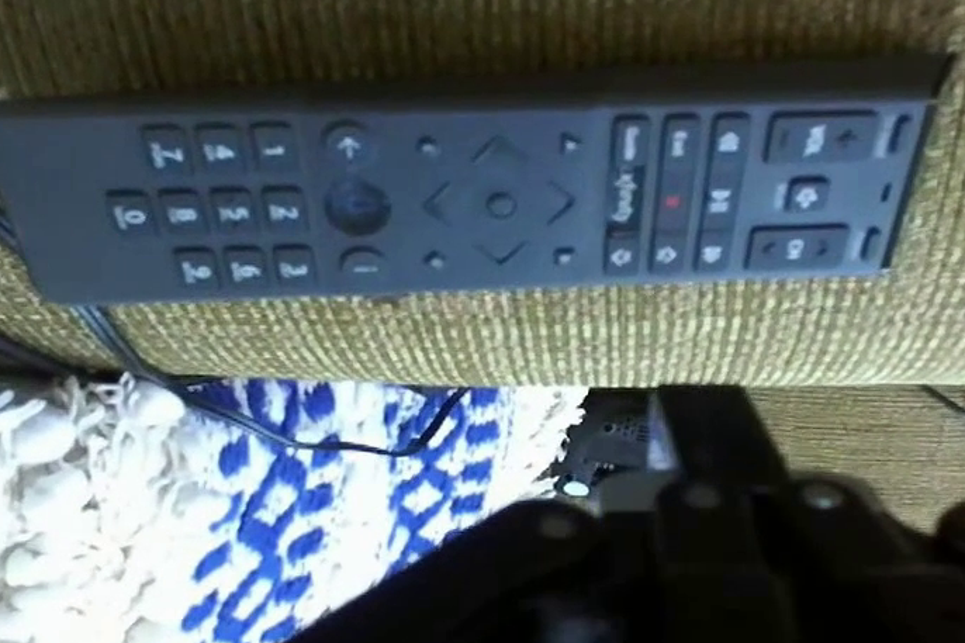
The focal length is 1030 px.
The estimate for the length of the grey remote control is 0.17 metres.
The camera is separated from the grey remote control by 0.19 metres.
